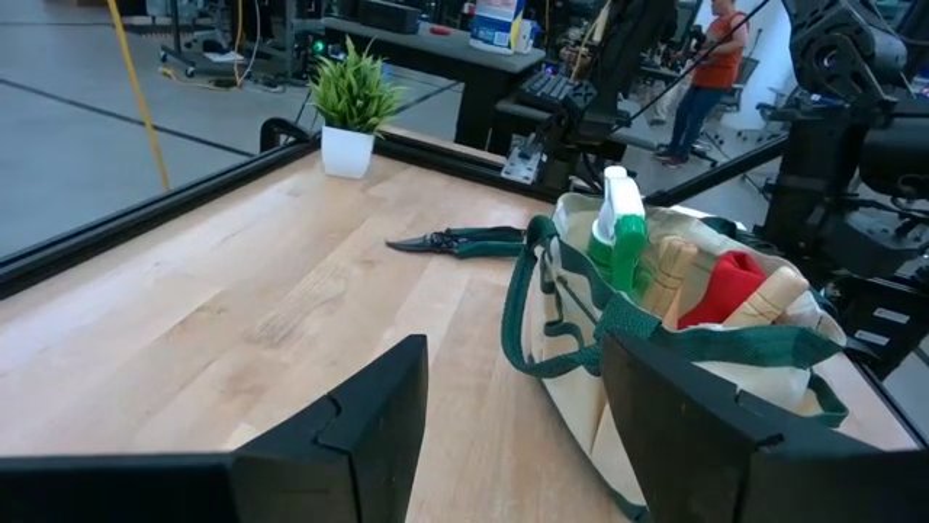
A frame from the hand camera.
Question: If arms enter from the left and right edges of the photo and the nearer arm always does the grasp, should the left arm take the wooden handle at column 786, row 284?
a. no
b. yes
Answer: a. no

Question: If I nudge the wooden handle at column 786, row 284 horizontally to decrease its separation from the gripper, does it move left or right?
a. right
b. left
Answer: b. left

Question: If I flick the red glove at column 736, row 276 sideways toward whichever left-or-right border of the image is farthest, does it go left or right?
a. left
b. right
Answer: a. left

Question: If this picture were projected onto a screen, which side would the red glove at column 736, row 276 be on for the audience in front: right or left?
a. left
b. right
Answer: b. right

